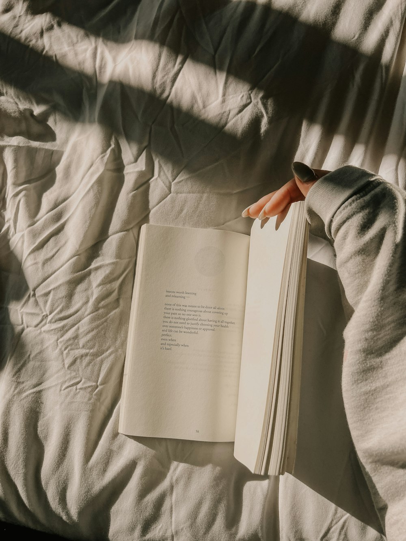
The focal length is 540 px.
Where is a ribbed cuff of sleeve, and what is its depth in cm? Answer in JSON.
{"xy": [333, 196], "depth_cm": 46.5}
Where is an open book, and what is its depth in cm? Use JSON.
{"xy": [218, 338], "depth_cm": 51.8}
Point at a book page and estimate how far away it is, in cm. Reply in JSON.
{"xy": [260, 334], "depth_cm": 48.9}
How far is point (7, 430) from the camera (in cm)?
51.5
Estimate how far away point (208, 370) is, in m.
0.52
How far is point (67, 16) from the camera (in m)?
0.58
